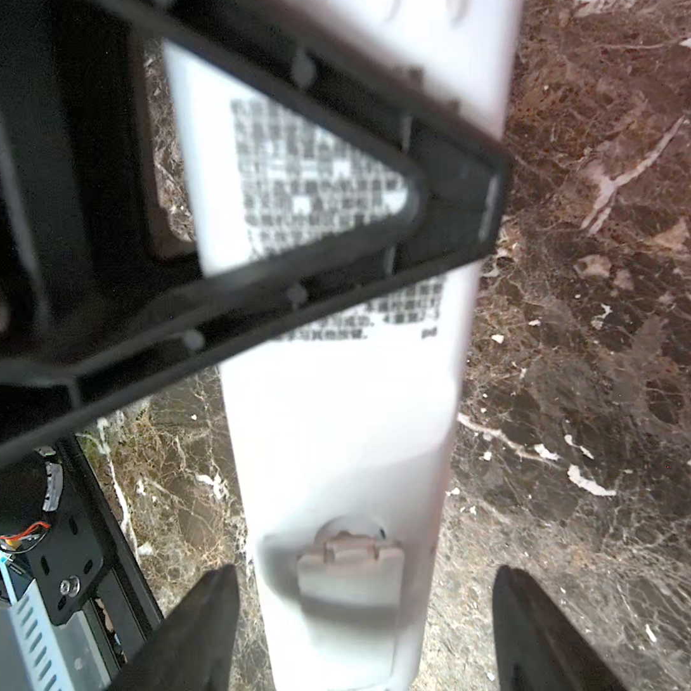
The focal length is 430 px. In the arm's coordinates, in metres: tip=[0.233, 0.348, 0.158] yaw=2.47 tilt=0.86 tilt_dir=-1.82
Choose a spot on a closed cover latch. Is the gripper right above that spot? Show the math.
Closed cover latch: pixel (348, 565)
Going straight down, the gripper lands at: (369, 588)
Error right in the image ≈ -0.002 m
Error up in the image ≈ 0.005 m
Image right, in the arm's axes = (cos(yaw), sin(yaw)) = (cos(2.47), sin(2.47)) = (-0.783, 0.622)
Image up, in the arm's axes = (-sin(yaw), cos(yaw)) = (-0.622, -0.783)
Move = error right × image right + error up × image up = -0.002 × (-0.783, 0.622) + 0.005 × (-0.622, -0.783) = (-0.002, -0.005) m
Goal = tip + move = (0.233, 0.348) + (-0.002, -0.005) = (0.231, 0.343) m
Distance to move = √((-0.002)² + (-0.005)²) = 0.005 m
Lined up (within 0.02 m)? 0.005 < 0.02, so yes
